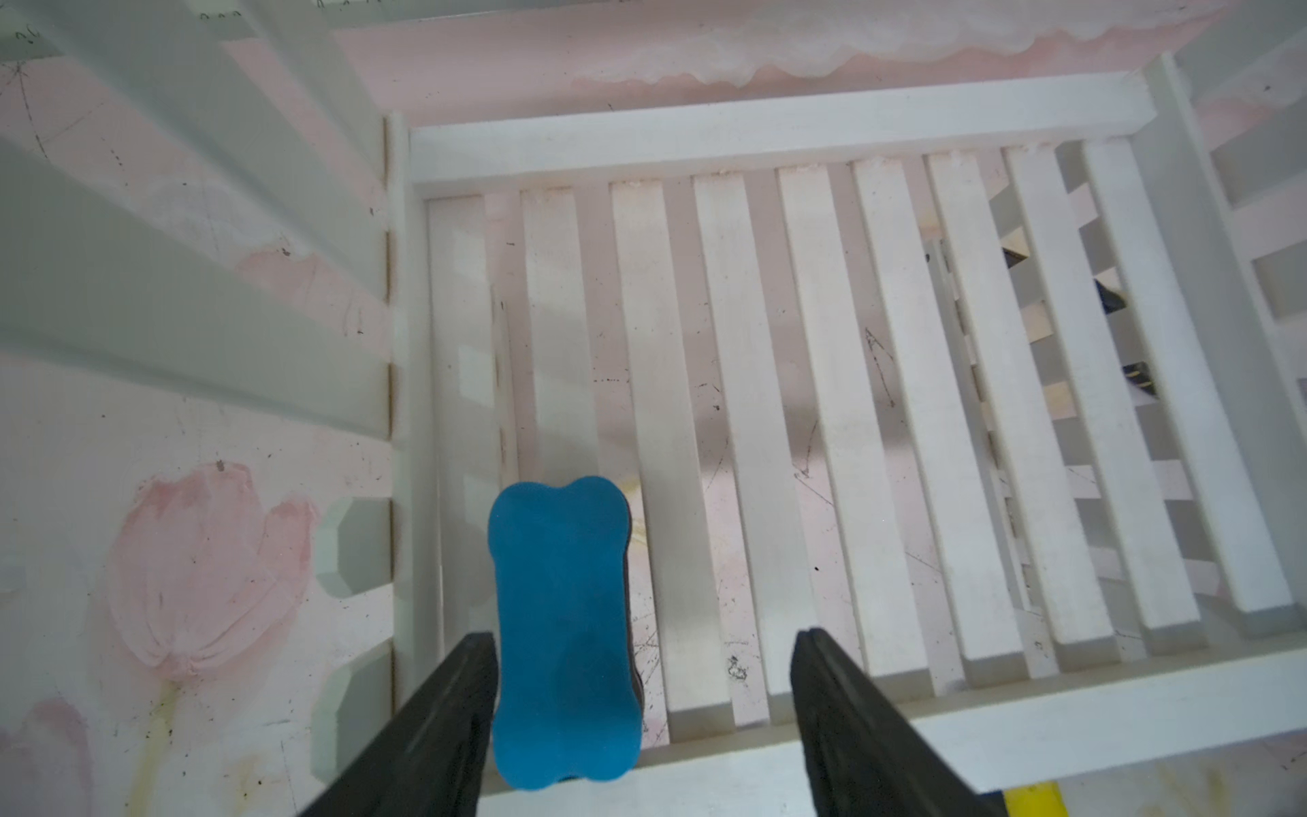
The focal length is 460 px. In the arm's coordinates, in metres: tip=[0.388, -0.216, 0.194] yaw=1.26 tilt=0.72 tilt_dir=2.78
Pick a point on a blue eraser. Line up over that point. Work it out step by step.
Blue eraser: at (565, 730)
Going straight down, the gripper lands at: (642, 629)
Offset right in the image ~ -0.019 m
Offset up in the image ~ -0.022 m
Image right, in the arm's axes = (cos(yaw), sin(yaw)) = (cos(1.26), sin(1.26)) = (0.306, 0.952)
Image up, in the arm's axes = (-sin(yaw), cos(yaw)) = (-0.952, 0.306)
Move = offset right * image right + offset up * image up = -0.019 * (0.306, 0.952) + (-0.022) * (-0.952, 0.306) = (0.015, -0.025) m
Target = tip + move = (0.388, -0.216) + (0.015, -0.025) = (0.403, -0.241) m
Length of the move = sqrt(0.015**2 + (-0.025)**2) = 0.029 m
Lined up before moving (within 0.02 m)? 0.029 >= 0.02, so no
